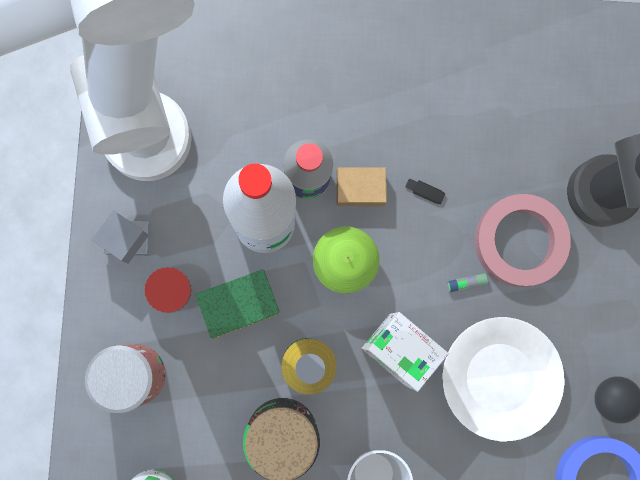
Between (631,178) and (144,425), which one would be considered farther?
(144,425)

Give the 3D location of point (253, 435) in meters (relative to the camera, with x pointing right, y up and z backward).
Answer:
(-0.073, -0.215, -0.926)

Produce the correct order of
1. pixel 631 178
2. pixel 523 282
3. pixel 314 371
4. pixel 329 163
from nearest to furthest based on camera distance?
pixel 314 371 → pixel 631 178 → pixel 329 163 → pixel 523 282

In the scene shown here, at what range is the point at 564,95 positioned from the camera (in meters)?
1.094

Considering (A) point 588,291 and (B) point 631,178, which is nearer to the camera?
(B) point 631,178

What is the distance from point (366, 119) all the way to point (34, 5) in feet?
1.836

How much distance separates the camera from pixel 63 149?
1907 mm

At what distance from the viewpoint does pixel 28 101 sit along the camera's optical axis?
1916mm

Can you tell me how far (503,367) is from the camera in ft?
3.439

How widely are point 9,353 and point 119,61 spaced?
1325mm

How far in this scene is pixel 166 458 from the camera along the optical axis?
1.026 meters

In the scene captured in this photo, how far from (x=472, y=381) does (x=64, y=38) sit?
1.344 m

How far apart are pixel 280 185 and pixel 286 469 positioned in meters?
0.316

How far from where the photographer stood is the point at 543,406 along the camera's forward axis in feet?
3.396

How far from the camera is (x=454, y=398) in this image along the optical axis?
40.56 inches

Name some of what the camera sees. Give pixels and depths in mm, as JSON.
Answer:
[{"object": "can", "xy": [124, 377], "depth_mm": 927}, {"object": "cap", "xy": [167, 290], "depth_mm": 1032}]

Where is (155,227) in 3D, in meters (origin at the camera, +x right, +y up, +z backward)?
(-0.207, 0.016, -1.056)

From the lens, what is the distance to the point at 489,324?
1.040 meters
